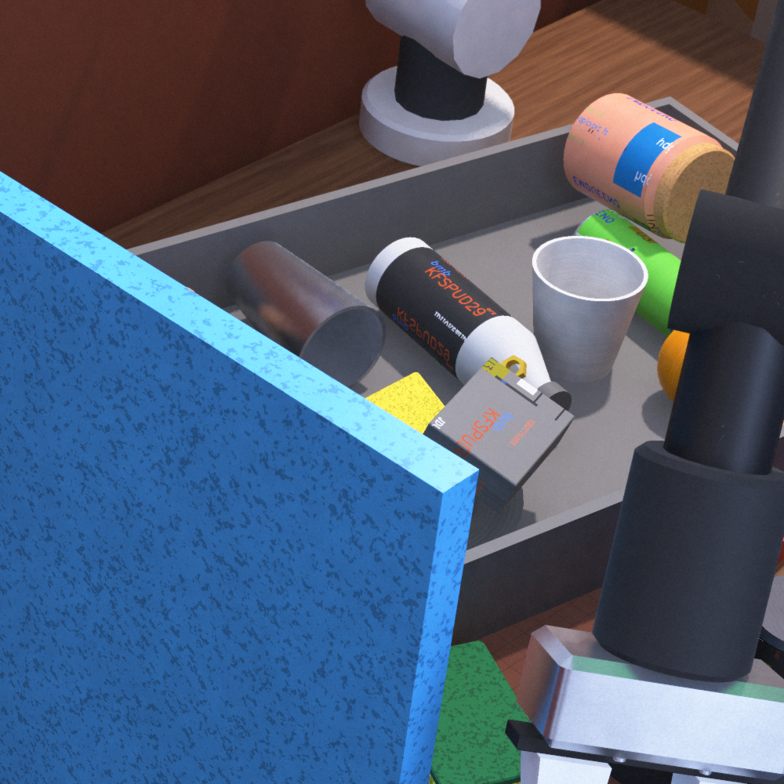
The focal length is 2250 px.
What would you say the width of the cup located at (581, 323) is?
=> around 0.08 metres
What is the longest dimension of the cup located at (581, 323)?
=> around 0.11 metres
